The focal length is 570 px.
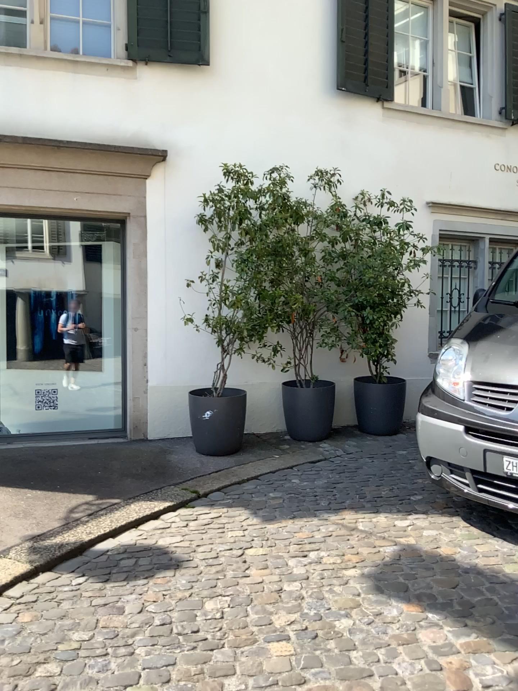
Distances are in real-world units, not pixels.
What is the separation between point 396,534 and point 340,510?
504 millimetres

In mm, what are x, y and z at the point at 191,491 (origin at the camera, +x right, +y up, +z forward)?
(-491, -1059, 4117)

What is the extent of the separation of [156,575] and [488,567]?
168cm

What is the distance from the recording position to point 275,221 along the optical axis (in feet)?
16.2

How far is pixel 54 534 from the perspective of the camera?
337cm

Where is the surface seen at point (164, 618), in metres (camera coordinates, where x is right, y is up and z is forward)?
(-0.42, -1.20, 2.51)

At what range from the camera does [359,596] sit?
2631 mm

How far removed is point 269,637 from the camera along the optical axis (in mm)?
2338

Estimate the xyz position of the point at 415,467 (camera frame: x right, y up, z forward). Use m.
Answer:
(1.25, -0.99, 4.62)

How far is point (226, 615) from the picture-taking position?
2510mm

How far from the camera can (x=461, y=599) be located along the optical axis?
2.58m

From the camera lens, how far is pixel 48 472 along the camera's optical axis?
452 cm

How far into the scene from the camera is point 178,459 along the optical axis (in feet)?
16.0

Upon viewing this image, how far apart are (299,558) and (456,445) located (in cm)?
116

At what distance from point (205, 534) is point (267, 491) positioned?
0.83 meters

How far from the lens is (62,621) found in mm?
2500
